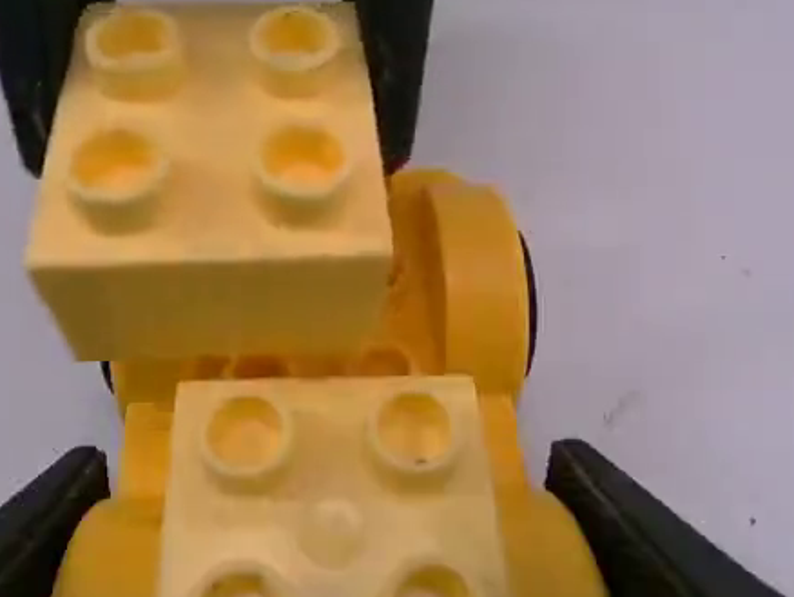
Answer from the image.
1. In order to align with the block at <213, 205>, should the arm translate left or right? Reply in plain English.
I'm going with left.
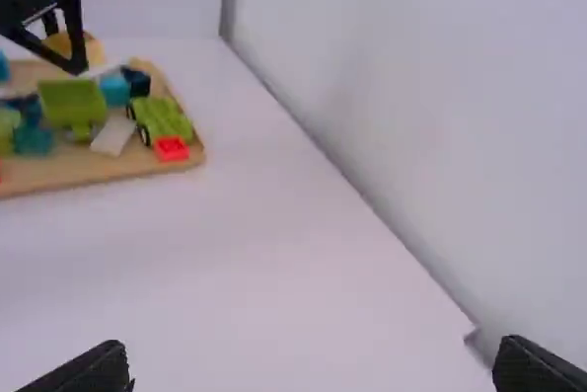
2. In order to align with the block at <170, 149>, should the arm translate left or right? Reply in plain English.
I'm going with left.
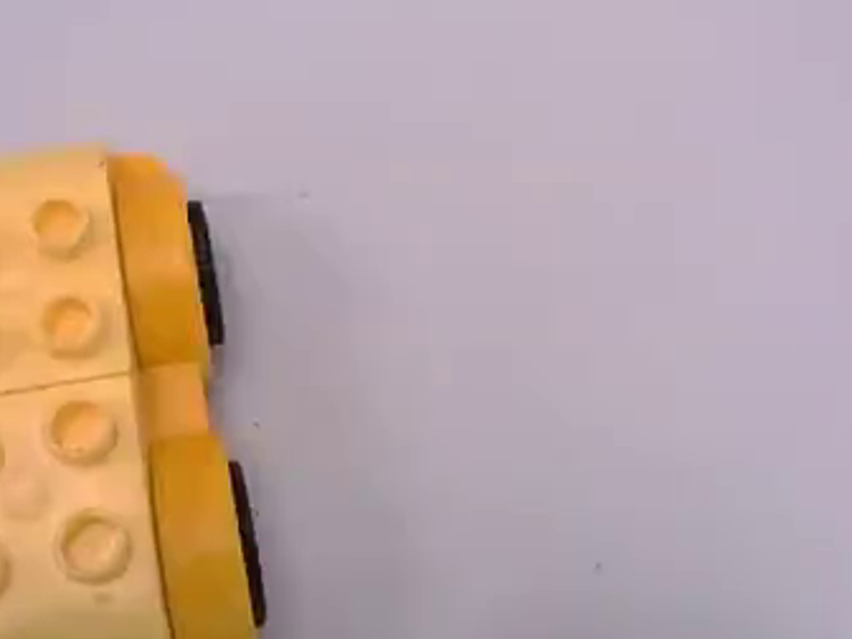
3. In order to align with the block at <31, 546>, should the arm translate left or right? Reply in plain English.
I'm going with left.
